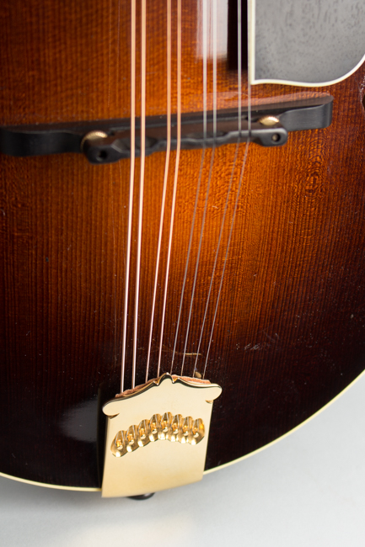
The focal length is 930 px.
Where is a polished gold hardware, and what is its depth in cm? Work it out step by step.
Location: (155, 431)
Endpoints: (109, 496), (201, 380)
Apparent size = √((201 − 109)² + (496 − 380)²) = 148 px
Physical size ≈ 5.8 cm
Depth = focal length × physical size / apparent size = 930 × 5.8 / 148 = 36.4 cm
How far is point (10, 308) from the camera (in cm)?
32.9
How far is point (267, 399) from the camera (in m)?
0.389
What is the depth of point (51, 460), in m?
0.366
